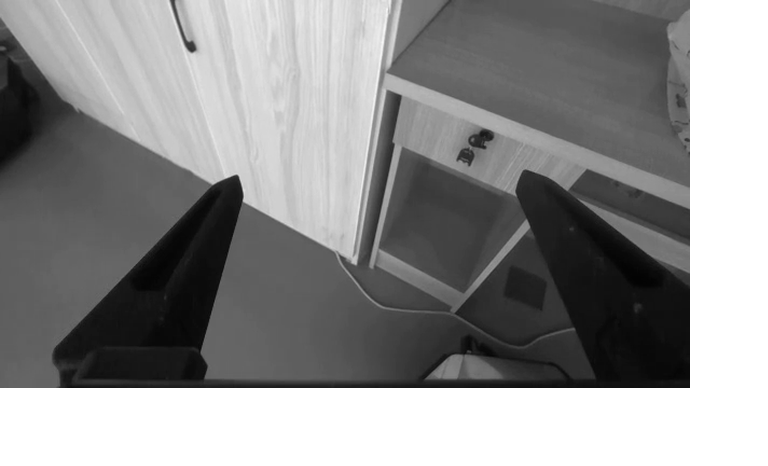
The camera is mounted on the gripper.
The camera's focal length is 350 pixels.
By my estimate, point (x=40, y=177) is 118 cm from the camera.
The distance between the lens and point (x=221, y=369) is 86 cm.
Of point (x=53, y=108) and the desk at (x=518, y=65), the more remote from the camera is point (x=53, y=108).
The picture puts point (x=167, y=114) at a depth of 90 cm.
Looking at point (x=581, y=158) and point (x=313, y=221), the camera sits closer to point (x=581, y=158).
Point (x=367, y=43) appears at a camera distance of 50 cm.
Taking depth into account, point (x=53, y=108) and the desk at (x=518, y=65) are 163 cm apart.
